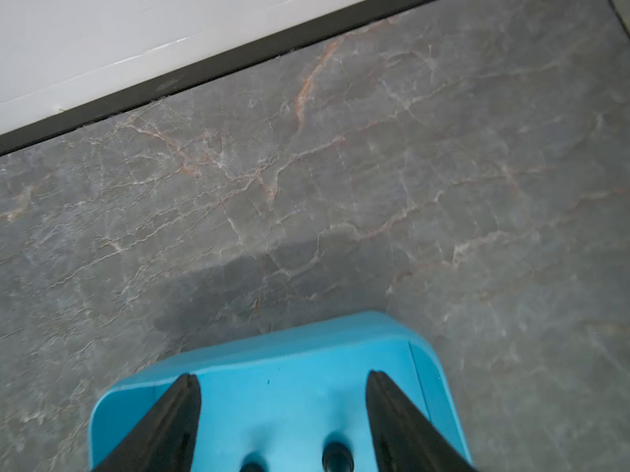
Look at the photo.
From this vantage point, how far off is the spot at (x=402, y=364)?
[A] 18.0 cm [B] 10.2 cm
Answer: [A]
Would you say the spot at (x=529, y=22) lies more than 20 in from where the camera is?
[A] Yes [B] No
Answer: [B]
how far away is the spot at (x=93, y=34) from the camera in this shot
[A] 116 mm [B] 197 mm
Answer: [B]
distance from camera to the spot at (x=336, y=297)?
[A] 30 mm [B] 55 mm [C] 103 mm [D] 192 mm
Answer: [D]
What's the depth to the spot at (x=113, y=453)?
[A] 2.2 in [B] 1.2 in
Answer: [A]
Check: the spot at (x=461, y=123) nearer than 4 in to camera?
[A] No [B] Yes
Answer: [A]
